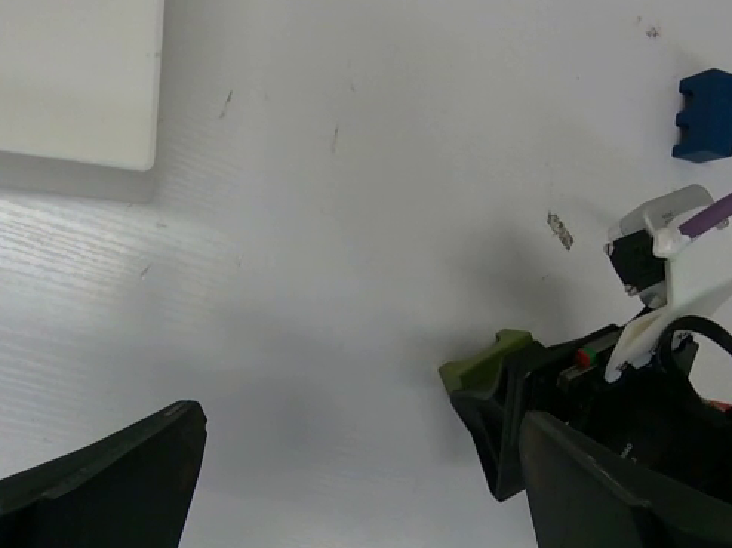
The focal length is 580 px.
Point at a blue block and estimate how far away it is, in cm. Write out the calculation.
Position in the image: (706, 122)
Endpoints: (700, 161), (712, 70)
Size in pixels = √((712 - 700)² + (161 - 70)²) = 92 px
Physical size ≈ 6.3 cm
Distance = focal length × physical size / size in pixels = 580 × 6.3 / 92 = 39.7 cm
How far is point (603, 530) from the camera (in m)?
0.093
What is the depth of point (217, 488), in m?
0.344
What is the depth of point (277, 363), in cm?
35.0
